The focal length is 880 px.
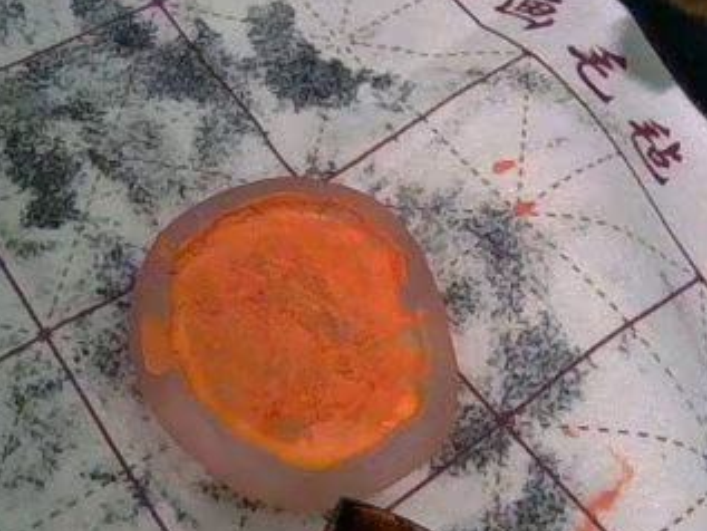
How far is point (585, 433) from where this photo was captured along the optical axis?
0.259m

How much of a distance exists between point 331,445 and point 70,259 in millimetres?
100

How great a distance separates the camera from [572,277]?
28.4 cm

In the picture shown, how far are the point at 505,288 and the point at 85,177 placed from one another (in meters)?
0.139

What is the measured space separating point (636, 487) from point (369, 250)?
0.102m

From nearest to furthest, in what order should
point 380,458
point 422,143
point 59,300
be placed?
point 380,458 → point 59,300 → point 422,143

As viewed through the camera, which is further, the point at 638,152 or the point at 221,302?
the point at 638,152

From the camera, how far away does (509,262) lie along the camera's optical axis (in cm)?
28.4

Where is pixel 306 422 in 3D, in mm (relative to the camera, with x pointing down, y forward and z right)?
(43, 237, -13)

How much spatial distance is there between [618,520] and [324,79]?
17.4 centimetres

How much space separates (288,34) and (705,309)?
0.559 ft

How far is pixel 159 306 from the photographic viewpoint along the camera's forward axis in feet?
0.804

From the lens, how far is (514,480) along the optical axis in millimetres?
250

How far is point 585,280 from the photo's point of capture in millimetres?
284

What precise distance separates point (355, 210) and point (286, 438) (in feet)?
0.242

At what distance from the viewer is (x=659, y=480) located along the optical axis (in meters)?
0.255

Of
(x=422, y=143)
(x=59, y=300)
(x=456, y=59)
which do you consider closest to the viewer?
(x=59, y=300)

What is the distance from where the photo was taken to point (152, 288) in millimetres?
247

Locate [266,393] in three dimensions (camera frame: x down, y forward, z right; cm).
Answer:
(3.5, 23.9, -2.4)

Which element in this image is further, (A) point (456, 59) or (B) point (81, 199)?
(A) point (456, 59)

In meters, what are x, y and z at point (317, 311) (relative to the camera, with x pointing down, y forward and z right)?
(0.013, 0.253, -0.010)

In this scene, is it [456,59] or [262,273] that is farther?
[456,59]

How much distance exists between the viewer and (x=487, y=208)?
293 millimetres
